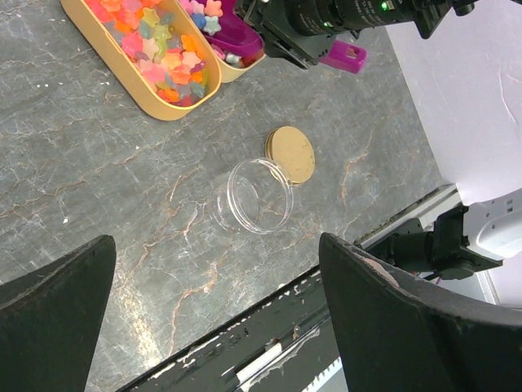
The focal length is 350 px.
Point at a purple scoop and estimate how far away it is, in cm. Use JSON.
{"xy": [236, 38], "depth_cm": 42.2}
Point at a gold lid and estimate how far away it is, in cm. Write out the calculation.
Position in the image: (287, 144)
Edges: (272, 132), (312, 173)
Span in pixels = √((312 − 272)² + (173 − 132)²) = 57 px
Actual span ≈ 8.4 cm
Depth = focal length × actual span / span in pixels = 350 × 8.4 / 57 = 51.6 cm
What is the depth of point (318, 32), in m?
0.30
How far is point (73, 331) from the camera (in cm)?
10.6
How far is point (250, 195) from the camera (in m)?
0.45
